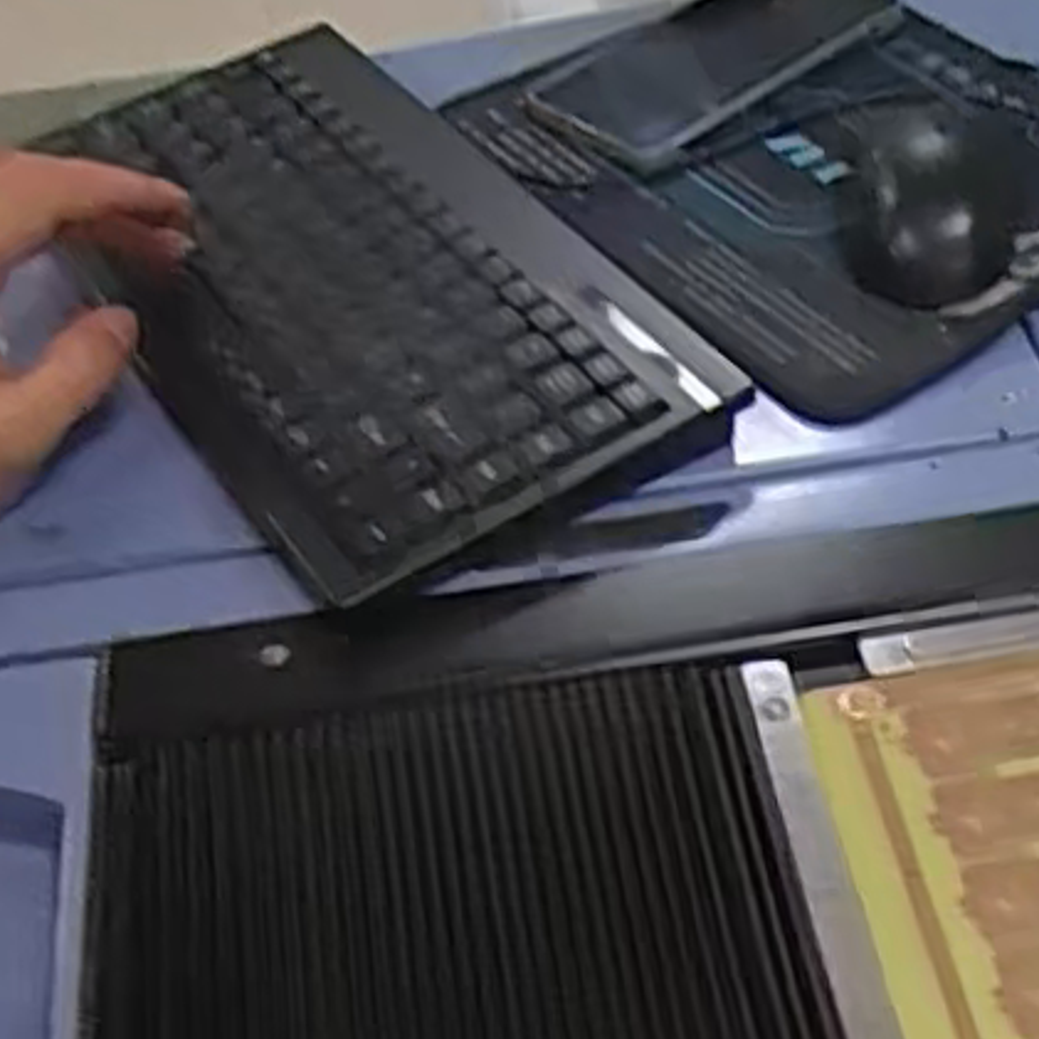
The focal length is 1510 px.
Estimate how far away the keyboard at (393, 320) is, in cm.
51.9
